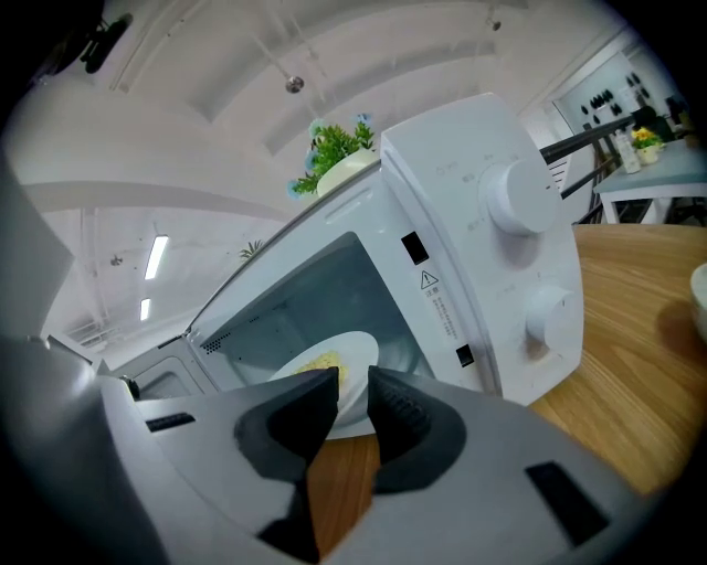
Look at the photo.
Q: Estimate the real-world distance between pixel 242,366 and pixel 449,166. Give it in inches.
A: 14.9 inches
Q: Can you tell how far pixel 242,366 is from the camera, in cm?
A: 25.7 centimeters
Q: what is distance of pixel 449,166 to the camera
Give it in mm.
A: 68 millimeters
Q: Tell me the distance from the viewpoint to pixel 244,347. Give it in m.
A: 0.281 meters
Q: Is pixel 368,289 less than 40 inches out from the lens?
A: yes
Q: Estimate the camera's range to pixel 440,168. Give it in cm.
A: 7.0 centimeters
